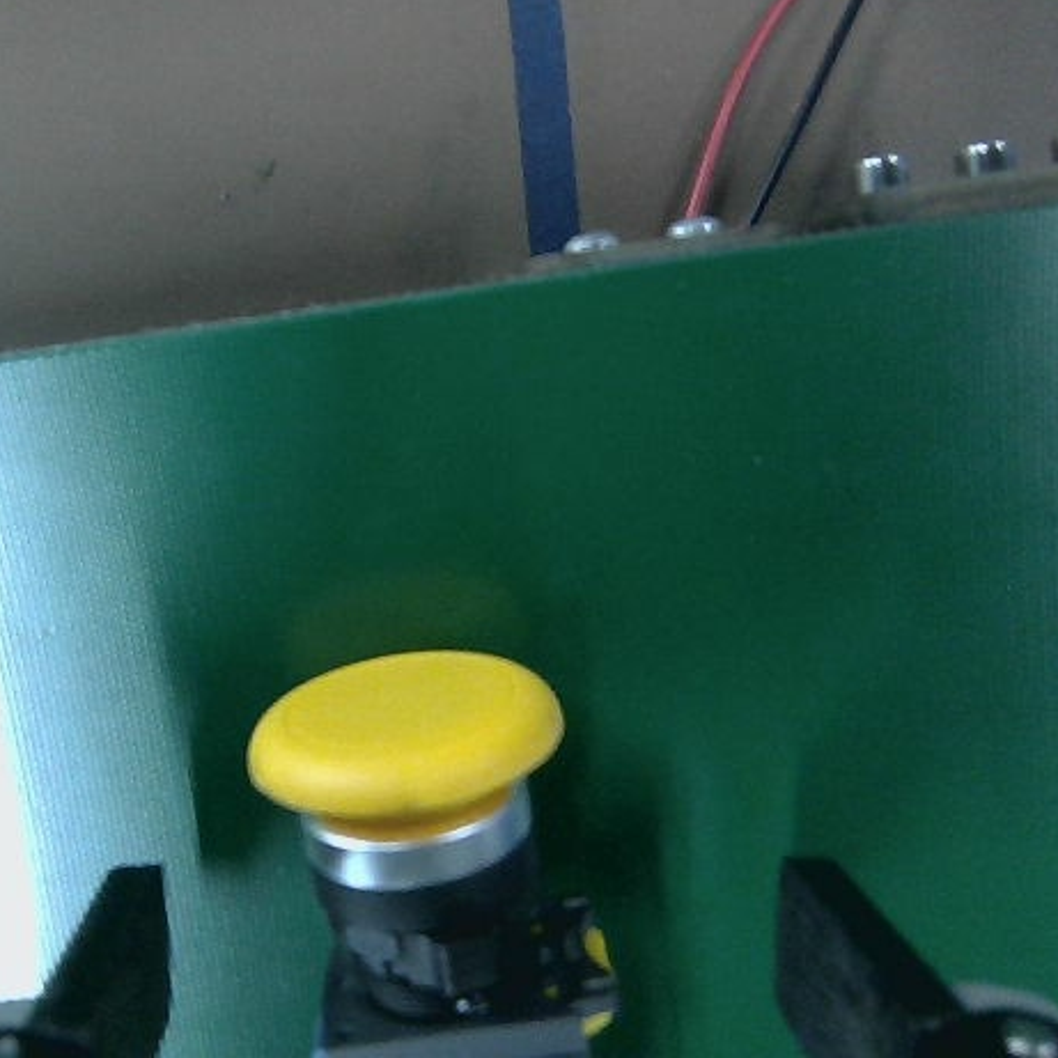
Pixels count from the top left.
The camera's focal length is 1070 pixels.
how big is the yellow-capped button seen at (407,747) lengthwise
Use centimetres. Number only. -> 4.0
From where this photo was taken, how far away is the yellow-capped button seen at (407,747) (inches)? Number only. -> 5.2
